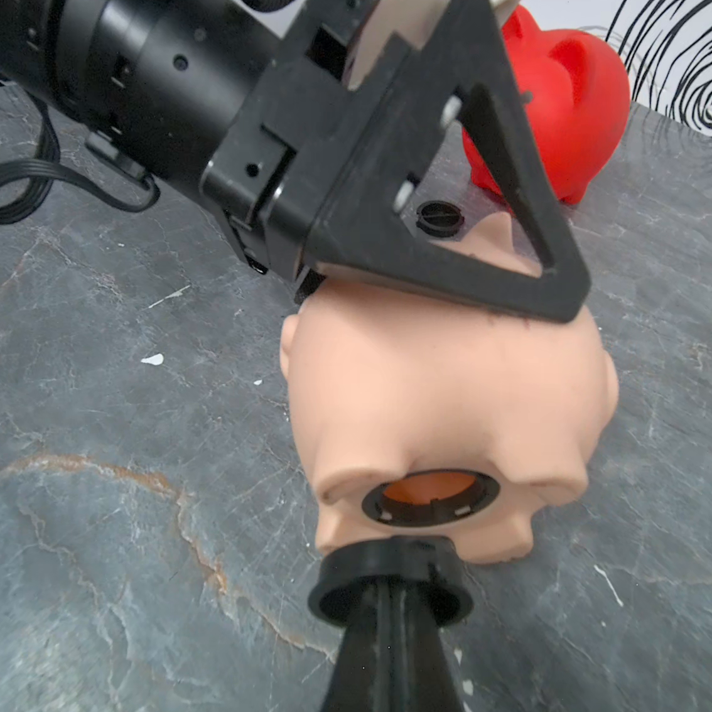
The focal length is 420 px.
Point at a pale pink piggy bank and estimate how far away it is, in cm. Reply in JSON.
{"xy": [452, 406], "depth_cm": 10.9}
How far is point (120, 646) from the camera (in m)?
0.146
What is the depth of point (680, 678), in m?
0.155
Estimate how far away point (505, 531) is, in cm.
14.4
